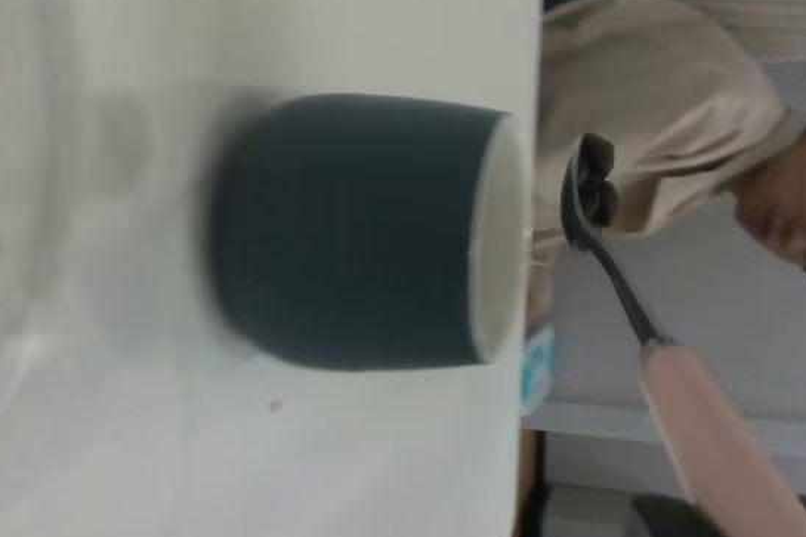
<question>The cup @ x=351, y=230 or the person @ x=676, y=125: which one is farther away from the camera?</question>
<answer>Checking the cup @ x=351, y=230 against the person @ x=676, y=125, the farther from the camera turns out to be the person.</answer>
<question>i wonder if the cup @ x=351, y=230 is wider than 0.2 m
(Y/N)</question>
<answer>N</answer>
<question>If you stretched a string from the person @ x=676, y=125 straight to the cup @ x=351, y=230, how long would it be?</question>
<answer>The distance separating the person @ x=676, y=125 and the cup @ x=351, y=230 is roughly 89 cm.</answer>
